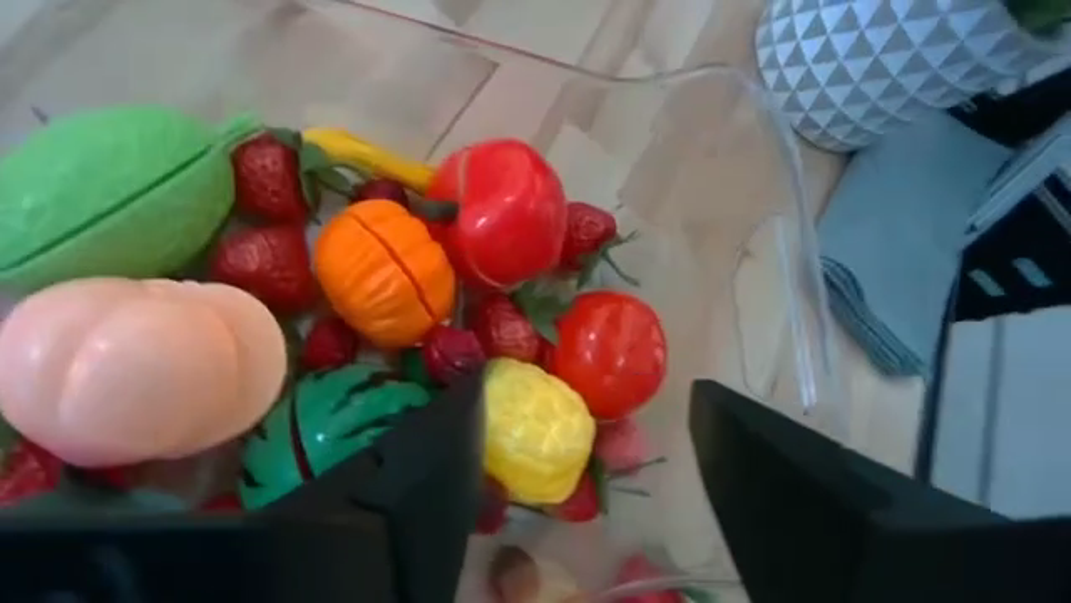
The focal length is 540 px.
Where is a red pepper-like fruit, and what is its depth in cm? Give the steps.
Location: (504, 208)
Endpoints: (477, 144), (527, 279)
Size in the image = sqrt((527 - 477)^2 + (279 - 144)^2) = 144 px
Physical size: about 5.3 cm
Distance from the camera = focal length * physical size / size in the image = 540 * 5.3 / 144 = 19.9 cm
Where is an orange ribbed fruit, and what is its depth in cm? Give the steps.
Location: (382, 272)
Endpoints: (337, 213), (429, 330)
Size in the image = sqrt((429 - 337)^2 + (330 - 213)^2) = 149 px
Physical size: about 4.8 cm
Distance from the camera = focal length * physical size / size in the image = 540 * 4.8 / 149 = 17.4 cm
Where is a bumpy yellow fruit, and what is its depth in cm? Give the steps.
Location: (536, 429)
Endpoints: (537, 505), (540, 369)
Size in the image = sqrt((540 - 537)^2 + (505 - 369)^2) = 136 px
Physical size: about 4.8 cm
Distance from the camera = focal length * physical size / size in the image = 540 * 4.8 / 136 = 19.1 cm
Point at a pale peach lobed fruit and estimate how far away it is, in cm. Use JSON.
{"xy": [139, 367], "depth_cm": 13.1}
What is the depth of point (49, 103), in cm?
18.5
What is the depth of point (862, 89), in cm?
32.9
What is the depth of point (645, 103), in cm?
31.6
